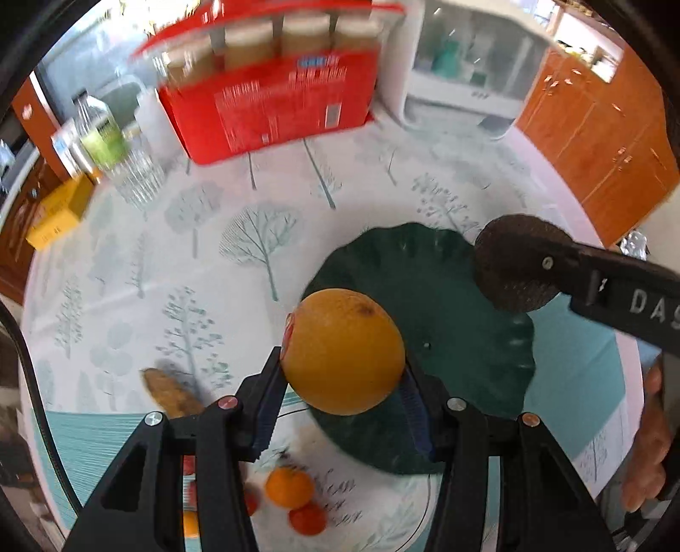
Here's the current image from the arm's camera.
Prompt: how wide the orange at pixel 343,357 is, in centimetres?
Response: 5 cm

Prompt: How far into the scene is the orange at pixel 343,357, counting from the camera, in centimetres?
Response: 9 cm

